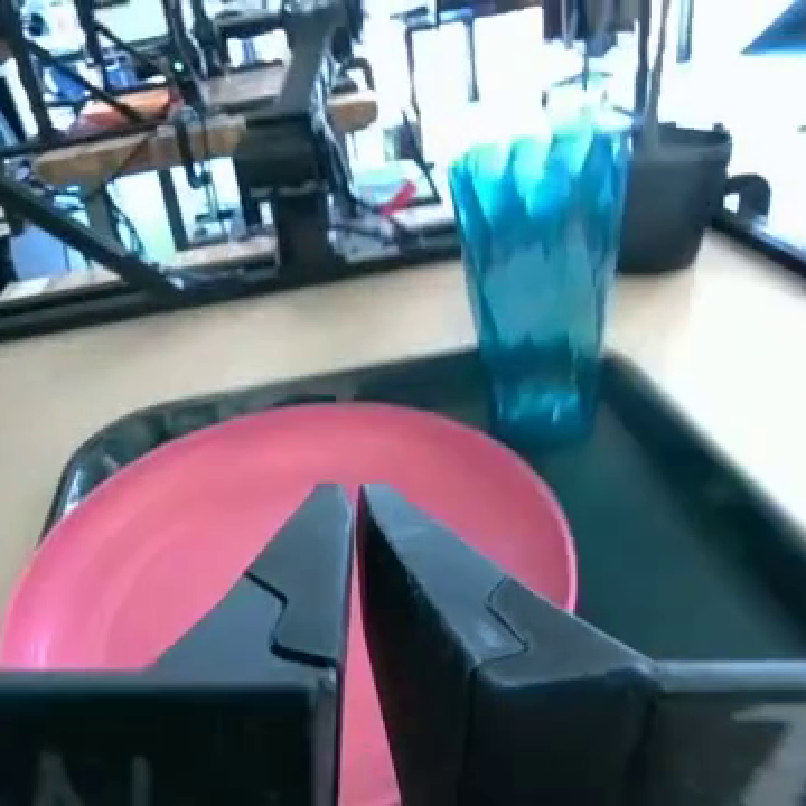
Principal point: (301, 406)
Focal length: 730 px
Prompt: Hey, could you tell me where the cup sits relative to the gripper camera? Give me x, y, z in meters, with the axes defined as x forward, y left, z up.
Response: (0.366, -0.125, 0.070)

